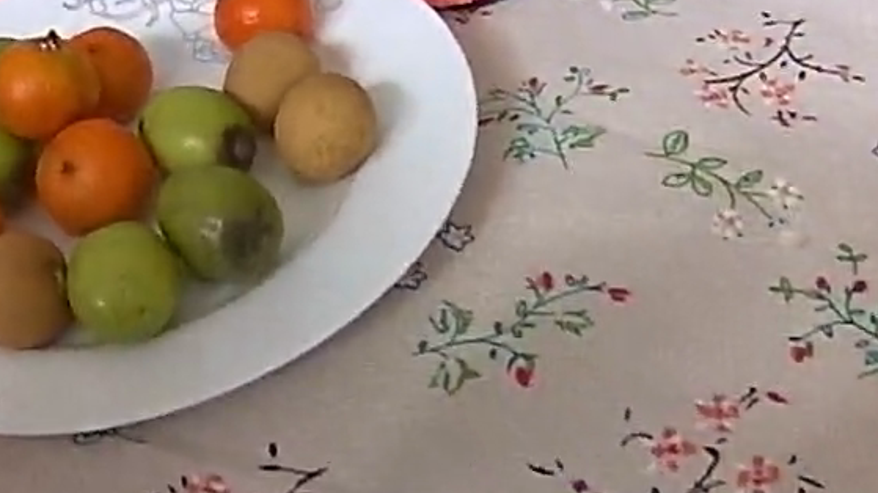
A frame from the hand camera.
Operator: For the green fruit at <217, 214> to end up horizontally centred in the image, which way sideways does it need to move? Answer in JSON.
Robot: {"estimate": "right"}
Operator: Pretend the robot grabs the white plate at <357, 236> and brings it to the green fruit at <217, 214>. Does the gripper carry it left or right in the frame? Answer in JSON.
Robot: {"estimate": "left"}
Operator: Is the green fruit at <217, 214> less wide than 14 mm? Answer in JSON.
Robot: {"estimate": false}
